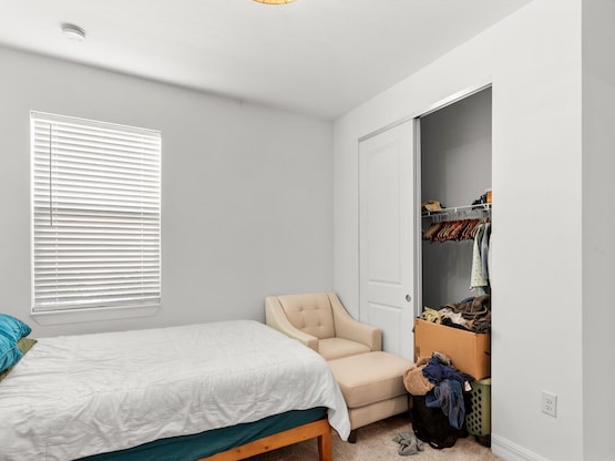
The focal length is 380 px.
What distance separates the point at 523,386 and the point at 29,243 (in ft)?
11.1

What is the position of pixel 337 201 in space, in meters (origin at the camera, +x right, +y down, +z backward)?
(0.32, -0.31, -3.99)

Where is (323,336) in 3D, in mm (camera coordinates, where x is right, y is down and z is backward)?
(153, 1011, -3606)

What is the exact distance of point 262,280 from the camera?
3.64 metres

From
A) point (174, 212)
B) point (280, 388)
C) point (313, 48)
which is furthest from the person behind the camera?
point (174, 212)

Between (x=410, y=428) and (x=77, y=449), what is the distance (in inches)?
79.6

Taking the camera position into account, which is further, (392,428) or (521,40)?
(392,428)

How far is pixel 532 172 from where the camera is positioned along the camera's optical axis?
2.10 m

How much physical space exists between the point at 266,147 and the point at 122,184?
1.31m

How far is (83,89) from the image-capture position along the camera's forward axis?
117 inches

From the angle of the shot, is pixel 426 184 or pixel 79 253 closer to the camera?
pixel 79 253

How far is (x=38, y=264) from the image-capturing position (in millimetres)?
2814

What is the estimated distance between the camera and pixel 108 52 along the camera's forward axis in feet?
8.99

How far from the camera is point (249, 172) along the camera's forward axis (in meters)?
3.61

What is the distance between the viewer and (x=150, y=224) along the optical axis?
3.21 metres

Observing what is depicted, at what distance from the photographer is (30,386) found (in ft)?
6.02

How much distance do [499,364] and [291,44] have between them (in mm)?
2463

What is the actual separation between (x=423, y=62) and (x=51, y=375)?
306cm

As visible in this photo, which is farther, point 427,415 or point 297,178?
point 297,178

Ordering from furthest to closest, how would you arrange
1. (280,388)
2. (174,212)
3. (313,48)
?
1. (174,212)
2. (313,48)
3. (280,388)

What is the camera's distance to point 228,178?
3.52 meters

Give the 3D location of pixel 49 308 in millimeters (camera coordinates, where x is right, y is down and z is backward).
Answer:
(-1880, 571, -2844)

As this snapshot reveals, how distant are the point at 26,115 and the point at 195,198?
1.30 m
